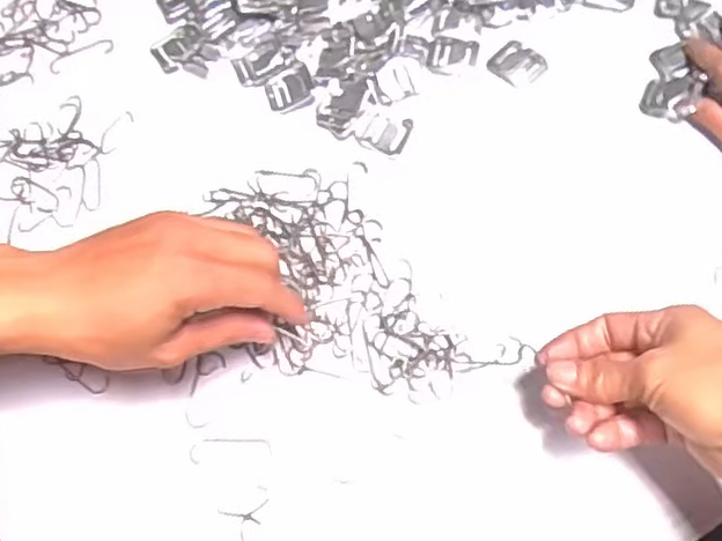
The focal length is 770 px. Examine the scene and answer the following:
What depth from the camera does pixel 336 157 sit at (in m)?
0.499

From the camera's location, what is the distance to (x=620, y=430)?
0.360 m

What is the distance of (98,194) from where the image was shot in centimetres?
50.9

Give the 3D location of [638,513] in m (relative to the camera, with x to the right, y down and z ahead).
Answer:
(0.143, 0.126, 0.399)

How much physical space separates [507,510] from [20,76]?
0.440m

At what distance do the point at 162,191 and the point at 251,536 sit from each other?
227mm

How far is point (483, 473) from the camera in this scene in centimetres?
41.7

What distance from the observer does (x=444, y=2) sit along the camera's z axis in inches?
21.38

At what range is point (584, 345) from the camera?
0.389 metres

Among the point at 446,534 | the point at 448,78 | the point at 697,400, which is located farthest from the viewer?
the point at 448,78

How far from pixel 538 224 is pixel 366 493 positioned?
0.191 meters

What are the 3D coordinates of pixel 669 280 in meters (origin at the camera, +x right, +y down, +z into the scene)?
(0.180, 0.006, 0.451)

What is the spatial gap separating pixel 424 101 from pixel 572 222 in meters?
0.128

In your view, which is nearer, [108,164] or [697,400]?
[697,400]

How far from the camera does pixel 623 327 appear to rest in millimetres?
376

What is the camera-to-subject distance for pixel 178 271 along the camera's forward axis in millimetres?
352

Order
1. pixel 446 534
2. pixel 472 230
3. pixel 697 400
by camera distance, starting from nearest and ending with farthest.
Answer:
pixel 697 400, pixel 446 534, pixel 472 230

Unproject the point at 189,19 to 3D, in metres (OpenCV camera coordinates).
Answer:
(-0.122, -0.179, 0.551)

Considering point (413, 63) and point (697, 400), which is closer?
point (697, 400)

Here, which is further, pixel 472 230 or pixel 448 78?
pixel 448 78

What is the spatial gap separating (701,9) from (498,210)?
0.654 feet

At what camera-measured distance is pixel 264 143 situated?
513mm

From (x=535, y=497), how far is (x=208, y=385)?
7.60 inches
